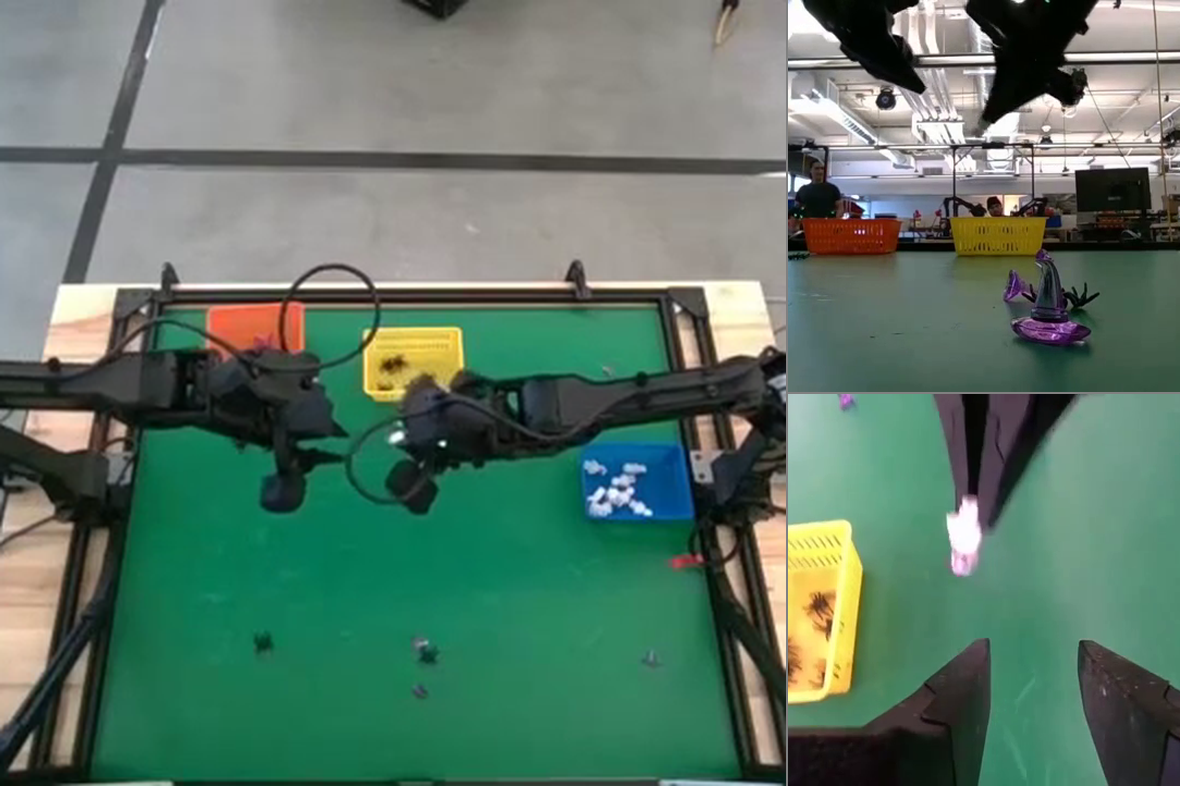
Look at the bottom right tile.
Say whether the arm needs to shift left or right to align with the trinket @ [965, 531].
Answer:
That's left.
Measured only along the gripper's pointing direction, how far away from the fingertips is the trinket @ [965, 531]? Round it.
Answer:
Close to 7 cm.
